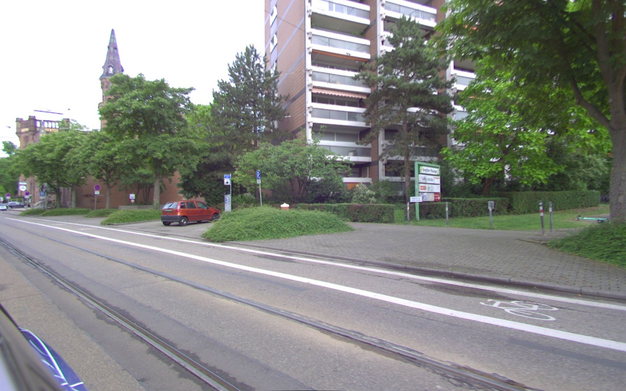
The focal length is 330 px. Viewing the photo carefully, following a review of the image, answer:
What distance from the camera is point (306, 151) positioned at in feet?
67.5

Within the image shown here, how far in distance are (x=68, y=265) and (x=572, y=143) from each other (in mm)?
22750

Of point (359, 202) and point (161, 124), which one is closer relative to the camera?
point (359, 202)

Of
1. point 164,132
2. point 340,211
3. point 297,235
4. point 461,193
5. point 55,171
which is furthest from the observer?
point 55,171

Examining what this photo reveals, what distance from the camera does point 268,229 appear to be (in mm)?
12513

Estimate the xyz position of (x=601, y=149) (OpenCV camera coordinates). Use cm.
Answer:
(1544, -232, 1712)

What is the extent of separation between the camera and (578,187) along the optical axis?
21.8 meters

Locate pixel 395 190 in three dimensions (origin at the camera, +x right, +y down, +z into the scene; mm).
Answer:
(6118, -238, 22857)

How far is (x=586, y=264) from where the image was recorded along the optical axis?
664 cm

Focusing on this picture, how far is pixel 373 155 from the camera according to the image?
86.0 feet

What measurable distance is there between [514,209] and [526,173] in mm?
2787

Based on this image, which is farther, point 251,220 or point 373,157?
point 373,157

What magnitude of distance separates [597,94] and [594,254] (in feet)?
12.1

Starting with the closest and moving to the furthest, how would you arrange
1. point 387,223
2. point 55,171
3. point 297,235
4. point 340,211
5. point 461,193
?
point 297,235 < point 387,223 < point 340,211 < point 461,193 < point 55,171

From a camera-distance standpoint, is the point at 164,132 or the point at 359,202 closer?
the point at 359,202

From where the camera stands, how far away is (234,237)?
11837 millimetres

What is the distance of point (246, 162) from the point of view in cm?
2160

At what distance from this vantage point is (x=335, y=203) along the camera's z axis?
882 inches

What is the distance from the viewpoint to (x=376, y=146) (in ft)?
84.4

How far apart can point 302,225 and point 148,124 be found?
1764cm

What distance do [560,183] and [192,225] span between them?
78.2 feet

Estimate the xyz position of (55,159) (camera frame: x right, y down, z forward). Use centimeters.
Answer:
(-2903, -396, 3738)

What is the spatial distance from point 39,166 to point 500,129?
152 feet
